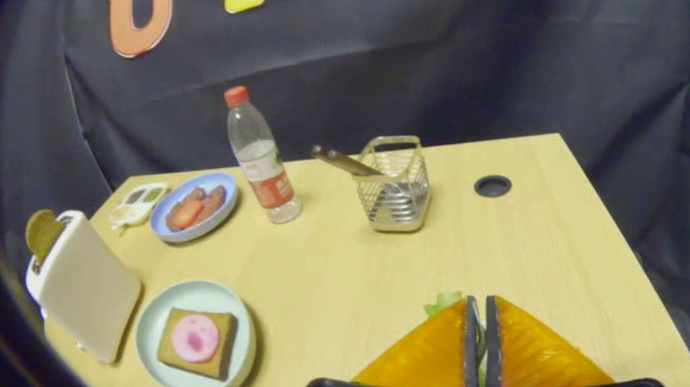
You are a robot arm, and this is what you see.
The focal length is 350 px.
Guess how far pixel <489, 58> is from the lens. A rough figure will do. 25 in
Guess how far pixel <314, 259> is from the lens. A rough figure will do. 19 in
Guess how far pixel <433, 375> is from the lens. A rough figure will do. 4 in
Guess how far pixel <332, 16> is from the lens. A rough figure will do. 26 in
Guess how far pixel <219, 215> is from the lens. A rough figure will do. 24 in
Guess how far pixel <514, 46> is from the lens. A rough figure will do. 24 in
